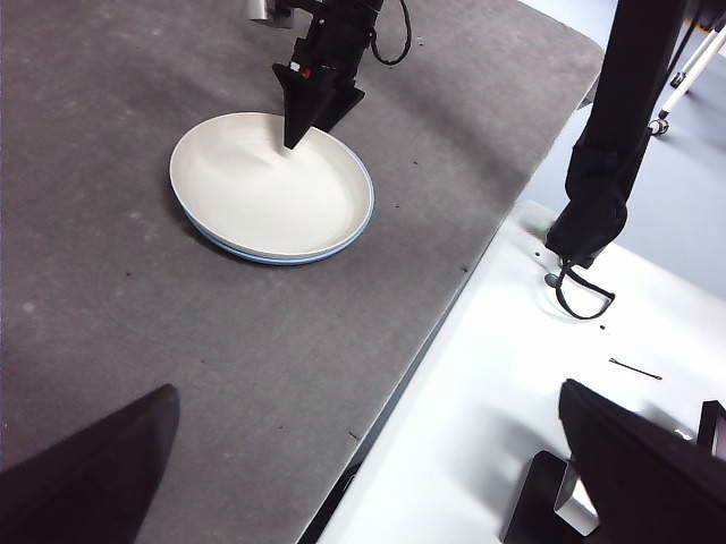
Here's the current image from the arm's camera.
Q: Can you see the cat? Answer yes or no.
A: no
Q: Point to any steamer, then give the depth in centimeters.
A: I'd need a view that shows the steamer, and this one doesn't.
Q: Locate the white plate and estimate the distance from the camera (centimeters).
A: column 266, row 192, 55.2 centimetres
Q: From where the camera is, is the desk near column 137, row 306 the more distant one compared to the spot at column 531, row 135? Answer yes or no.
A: no
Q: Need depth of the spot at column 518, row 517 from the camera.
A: Approximately 40.4 centimetres.
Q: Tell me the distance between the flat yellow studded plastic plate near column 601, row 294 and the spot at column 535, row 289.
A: I can't spot any flat yellow studded plastic plate.
